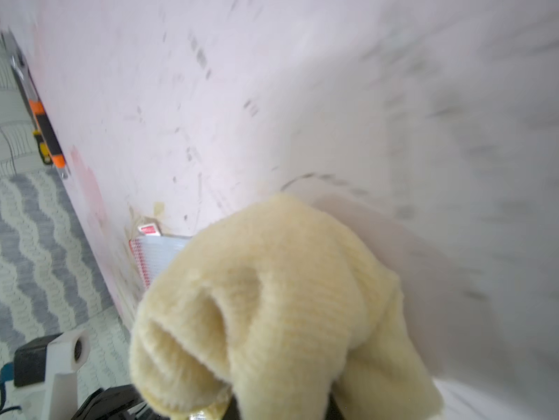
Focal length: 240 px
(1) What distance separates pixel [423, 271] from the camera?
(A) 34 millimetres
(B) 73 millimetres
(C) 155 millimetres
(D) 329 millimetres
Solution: (B)
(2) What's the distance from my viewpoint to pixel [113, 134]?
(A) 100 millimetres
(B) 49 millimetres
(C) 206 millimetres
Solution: (C)
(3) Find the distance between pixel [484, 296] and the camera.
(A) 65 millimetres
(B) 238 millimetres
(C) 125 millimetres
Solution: (A)
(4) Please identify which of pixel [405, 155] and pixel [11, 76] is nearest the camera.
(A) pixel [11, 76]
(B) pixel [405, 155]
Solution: (B)
